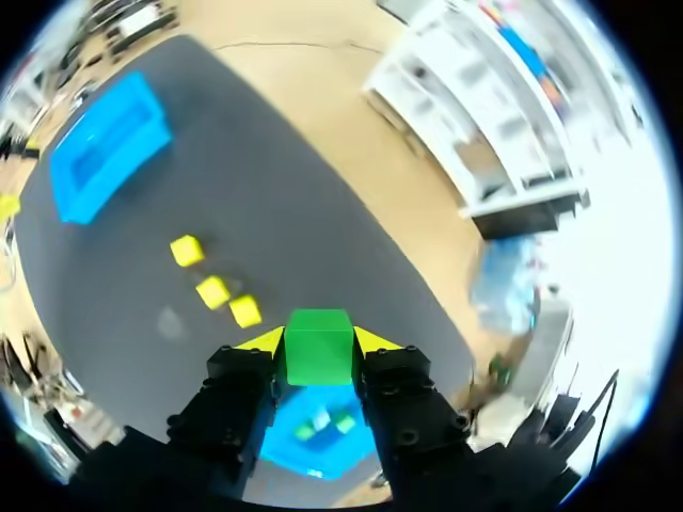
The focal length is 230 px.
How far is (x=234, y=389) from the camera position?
2.93 inches

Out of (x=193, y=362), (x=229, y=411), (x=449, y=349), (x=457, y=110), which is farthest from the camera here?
(x=457, y=110)

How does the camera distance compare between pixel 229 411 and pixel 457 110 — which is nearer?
pixel 229 411

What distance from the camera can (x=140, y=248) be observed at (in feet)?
0.83

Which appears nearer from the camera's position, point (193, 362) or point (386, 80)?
point (193, 362)

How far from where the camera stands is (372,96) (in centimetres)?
121.3

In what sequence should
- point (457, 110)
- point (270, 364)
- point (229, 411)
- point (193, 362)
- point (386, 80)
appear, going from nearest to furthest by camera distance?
1. point (229, 411)
2. point (270, 364)
3. point (193, 362)
4. point (457, 110)
5. point (386, 80)

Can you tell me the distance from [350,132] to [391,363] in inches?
51.14

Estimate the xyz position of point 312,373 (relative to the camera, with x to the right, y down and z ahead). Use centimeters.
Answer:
(-0.9, 7.2, 11.6)

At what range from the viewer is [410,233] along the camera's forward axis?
48.72 inches

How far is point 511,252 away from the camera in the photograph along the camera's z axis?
1.19 metres

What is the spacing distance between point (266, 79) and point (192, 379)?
1.48 metres

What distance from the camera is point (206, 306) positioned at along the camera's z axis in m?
0.28

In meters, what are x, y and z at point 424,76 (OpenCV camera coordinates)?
(0.510, -0.916, 0.853)

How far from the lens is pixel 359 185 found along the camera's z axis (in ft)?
3.84

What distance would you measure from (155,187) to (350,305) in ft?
1.18

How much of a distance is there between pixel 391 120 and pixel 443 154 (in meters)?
0.40

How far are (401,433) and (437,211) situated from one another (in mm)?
1440

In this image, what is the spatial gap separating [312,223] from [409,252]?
40.29 inches

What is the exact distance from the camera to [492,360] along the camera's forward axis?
143.7 cm

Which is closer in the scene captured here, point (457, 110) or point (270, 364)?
point (270, 364)

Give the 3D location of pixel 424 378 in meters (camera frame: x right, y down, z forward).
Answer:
(0.043, 0.058, 0.082)

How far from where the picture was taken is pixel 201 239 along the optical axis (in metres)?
0.28
